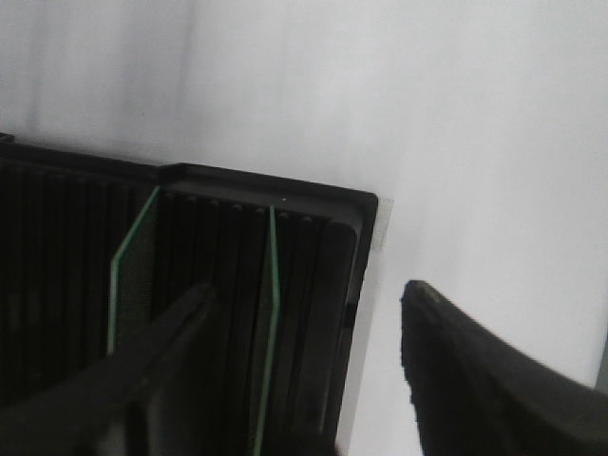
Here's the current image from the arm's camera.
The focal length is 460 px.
- I need the actual distance from pixel [464, 281] to pixel [560, 210], not the on-screen one.
- 5.0 cm
- I'd like the distance from the camera to pixel [262, 332].
- 18.8 cm
- What's the camera's distance to pixel [464, 281]?
- 20.5 cm
- Give me the depth of pixel [588, 215].
- 19.5 cm
